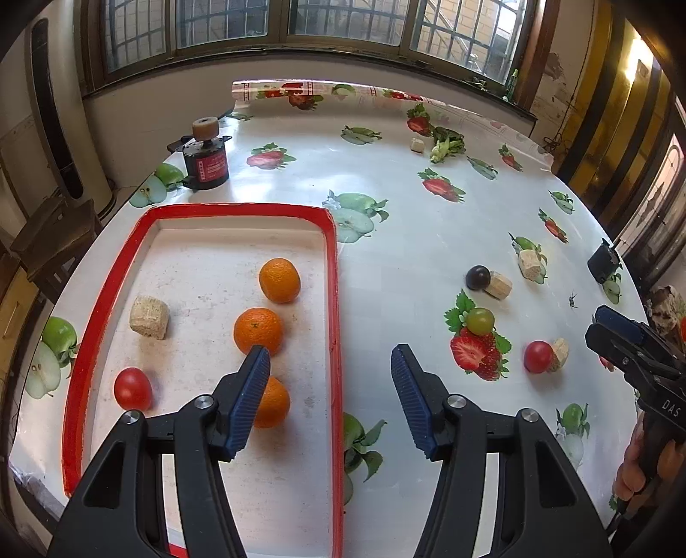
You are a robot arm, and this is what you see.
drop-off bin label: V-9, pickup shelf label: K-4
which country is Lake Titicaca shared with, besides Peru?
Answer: Bolivia
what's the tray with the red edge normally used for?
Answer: Holding or carrying items
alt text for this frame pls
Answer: Robot grippers reach over a table with a fruit-print cover, a tray and scattered small items.
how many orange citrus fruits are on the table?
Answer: Three
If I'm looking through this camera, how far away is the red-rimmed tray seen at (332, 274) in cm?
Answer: 21.2 centimetres
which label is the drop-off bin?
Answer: The drop-off bin is labelled V-9.
